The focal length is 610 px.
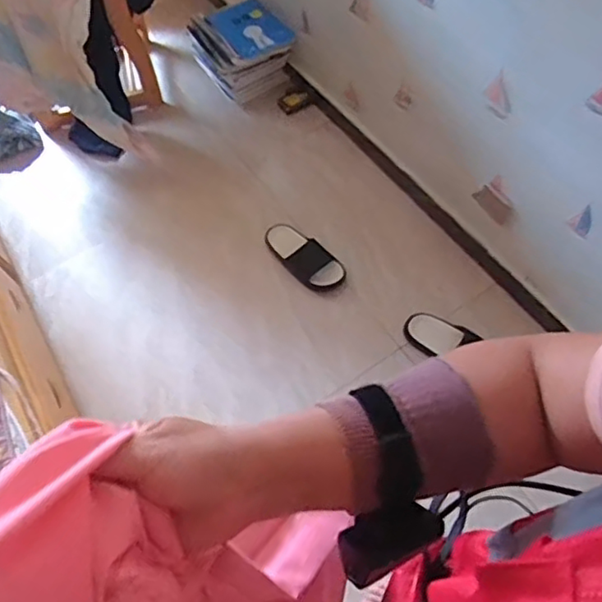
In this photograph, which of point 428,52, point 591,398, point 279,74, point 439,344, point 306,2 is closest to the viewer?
point 591,398

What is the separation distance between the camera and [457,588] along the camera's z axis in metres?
0.464

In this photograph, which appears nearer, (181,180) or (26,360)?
(26,360)

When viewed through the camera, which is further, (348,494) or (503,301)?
(503,301)

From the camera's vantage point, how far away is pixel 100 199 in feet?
5.856

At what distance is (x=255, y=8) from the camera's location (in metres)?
1.898

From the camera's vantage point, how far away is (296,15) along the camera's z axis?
1.775 meters

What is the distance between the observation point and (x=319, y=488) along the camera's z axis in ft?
1.277

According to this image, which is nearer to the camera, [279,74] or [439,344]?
[439,344]

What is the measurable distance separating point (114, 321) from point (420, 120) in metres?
0.960

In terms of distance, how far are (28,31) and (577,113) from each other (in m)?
1.353

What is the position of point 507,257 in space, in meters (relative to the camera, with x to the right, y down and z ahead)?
(0.504, -0.107, 1.480)

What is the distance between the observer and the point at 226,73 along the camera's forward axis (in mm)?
1892

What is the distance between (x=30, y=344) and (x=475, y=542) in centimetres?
119.6

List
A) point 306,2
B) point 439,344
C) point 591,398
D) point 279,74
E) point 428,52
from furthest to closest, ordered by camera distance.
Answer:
point 279,74 > point 306,2 > point 439,344 > point 428,52 > point 591,398

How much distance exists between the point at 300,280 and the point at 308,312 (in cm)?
9.1

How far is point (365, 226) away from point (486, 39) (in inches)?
24.93

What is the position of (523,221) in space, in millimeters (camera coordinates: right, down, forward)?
(500, -180, 1357)

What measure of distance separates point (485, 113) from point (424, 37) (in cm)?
23.6

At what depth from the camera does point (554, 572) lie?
0.915ft

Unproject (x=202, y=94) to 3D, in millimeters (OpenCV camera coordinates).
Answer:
(-328, -687, 1992)

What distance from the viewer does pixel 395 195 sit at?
171.4cm

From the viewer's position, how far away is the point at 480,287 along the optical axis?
158.1 cm
